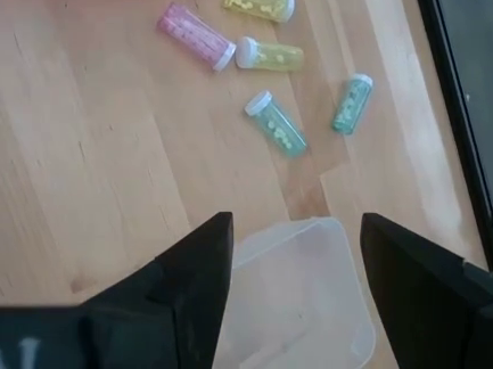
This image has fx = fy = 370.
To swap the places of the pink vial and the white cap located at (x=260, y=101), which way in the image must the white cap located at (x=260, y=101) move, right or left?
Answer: left
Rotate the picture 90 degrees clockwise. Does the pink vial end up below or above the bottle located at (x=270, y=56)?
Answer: above
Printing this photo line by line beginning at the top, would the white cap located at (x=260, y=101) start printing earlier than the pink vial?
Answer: no
